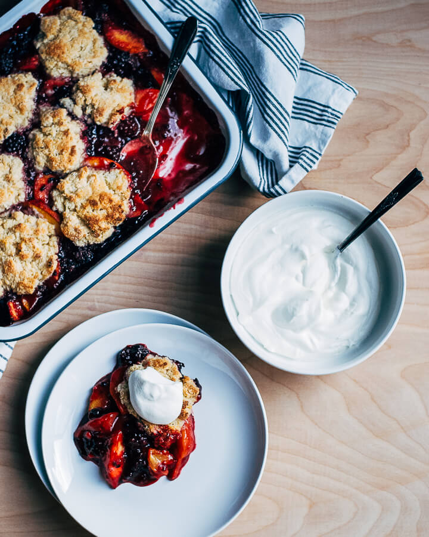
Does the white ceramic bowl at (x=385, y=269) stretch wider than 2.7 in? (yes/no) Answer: Yes.
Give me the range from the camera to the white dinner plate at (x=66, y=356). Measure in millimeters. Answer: 707 mm.
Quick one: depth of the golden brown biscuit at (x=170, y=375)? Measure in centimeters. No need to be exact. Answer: 69 cm.
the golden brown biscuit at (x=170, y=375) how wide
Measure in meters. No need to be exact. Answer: 0.07 m.
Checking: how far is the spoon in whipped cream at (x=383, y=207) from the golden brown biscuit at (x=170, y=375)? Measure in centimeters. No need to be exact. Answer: 24 cm.
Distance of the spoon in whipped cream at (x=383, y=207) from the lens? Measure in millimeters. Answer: 653 mm.
